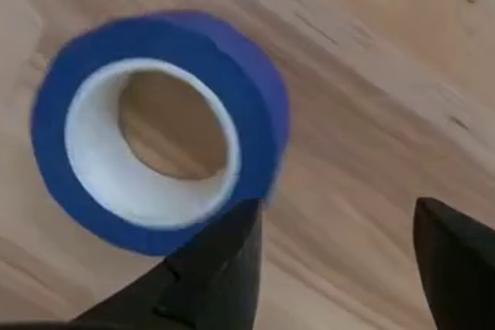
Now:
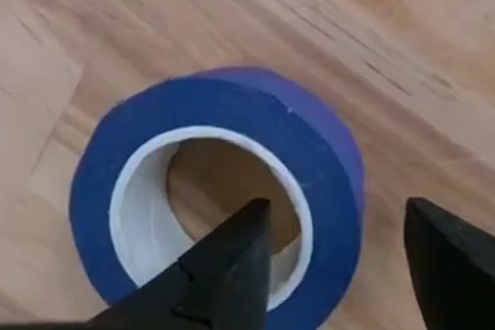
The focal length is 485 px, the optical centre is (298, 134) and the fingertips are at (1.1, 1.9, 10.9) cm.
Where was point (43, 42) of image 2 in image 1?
out of view
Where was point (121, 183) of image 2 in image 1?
[74, 108]
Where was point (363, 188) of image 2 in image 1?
[288, 120]
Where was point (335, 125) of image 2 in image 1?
[264, 65]
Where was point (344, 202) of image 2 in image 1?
[266, 130]
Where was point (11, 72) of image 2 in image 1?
out of view
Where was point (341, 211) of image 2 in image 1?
[263, 138]
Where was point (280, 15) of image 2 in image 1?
out of view
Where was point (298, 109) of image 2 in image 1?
[231, 51]
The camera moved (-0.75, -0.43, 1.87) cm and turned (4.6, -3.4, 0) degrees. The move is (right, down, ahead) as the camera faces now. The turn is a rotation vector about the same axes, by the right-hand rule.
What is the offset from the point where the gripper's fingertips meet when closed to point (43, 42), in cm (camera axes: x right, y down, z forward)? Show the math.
In image 1: out of view, so can't triangulate
Depth by eye ≈ 11.9 cm
Right of the camera = (x - centre x) × depth / focal length = (43 - 298) × 11.9 / 485 = -6.3 cm
Down from the camera = (y - centre y) × depth / focal length = (42 - 134) × 11.9 / 485 = -2.3 cm
From the fingertips = (right, down, depth) - fingertips = (-6.3, -2.3, 11.9) - (1.1, 1.9, 10.9) = (-7.4, -4.2, 1.0) cm
Between the fingers? no
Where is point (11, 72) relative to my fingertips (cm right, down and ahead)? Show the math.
In image 1: out of view, so can't triangulate
Depth by eye ≈ 12.2 cm
Right of the camera = (x - centre x) × depth / focal length = (11 - 298) × 12.2 / 485 = -7.2 cm
Down from the camera = (y - centre y) × depth / focal length = (72 - 134) × 12.2 / 485 = -1.6 cm
From the fingertips = (right, down, depth) - fingertips = (-7.2, -1.6, 12.2) - (1.1, 1.9, 10.9) = (-8.3, -3.5, 1.3) cm
Between the fingers? no
